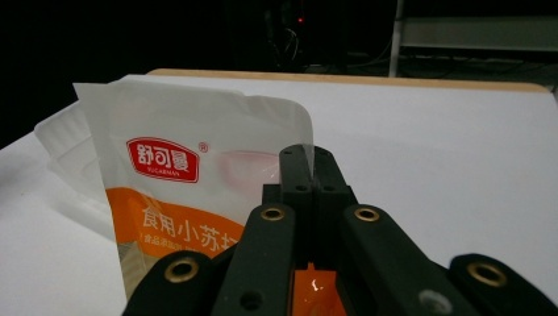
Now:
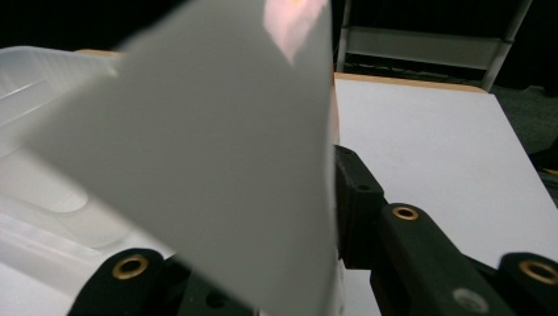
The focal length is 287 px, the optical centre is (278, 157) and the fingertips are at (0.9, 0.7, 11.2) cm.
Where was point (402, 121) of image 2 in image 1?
[444, 126]
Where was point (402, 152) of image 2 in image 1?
[440, 158]
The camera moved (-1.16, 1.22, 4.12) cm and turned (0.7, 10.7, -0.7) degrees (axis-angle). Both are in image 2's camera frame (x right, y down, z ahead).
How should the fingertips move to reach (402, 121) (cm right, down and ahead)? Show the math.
Match in image 1: (444, 126)
Lens distortion: small
Corrected for the turn = (444, 126) rotated by (-0.7, -10.7, 0.7) degrees = (379, 134)
Disparity in x = 379 - 402 = -23 px
Pixels from centre = 379 - 278 = 101 px
Depth = (focal length * move right - pixels from centre * move ahead) / disparity = (287 * (-1.16) - 101 * 4.12) / (-23) = (-332.92 - 416.12) / (-23) = -749.04 / (-23) = 32.6 cm
Right of the camera = (x - centre x) * depth / focal length = (402 - 278) * 32.6 / 287 = 14.1 cm
Down from the camera = (y - centre y) * depth / focal length = (121 - 157) * 32.6 / 287 = -4.1 cm
Offset = (right, down, depth) - fingertips = (14.1, -4.1, 32.6) - (0.9, 0.7, 11.2) = (13.2, -4.8, 21.4) cm
Between the fingers? no
